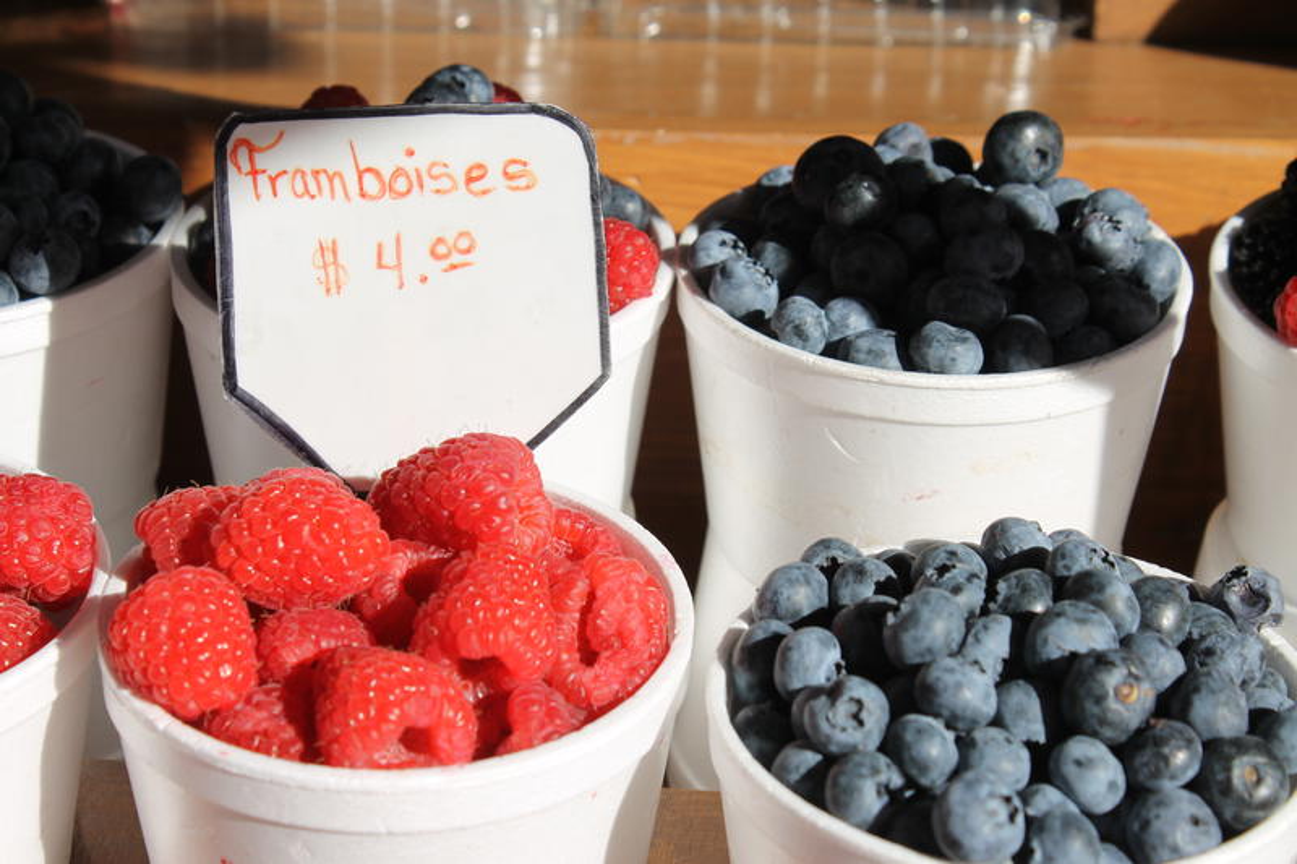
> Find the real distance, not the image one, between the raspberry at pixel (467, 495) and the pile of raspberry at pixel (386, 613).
2.5 cm
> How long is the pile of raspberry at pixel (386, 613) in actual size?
9.5 cm
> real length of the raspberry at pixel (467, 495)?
3.2 cm
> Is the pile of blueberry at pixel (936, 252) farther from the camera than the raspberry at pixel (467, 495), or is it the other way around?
the pile of blueberry
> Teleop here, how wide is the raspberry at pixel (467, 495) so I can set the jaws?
2.1 cm
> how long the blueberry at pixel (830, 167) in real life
2.0 cm
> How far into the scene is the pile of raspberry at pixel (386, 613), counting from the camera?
40.1 cm
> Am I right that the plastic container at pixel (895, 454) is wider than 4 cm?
yes
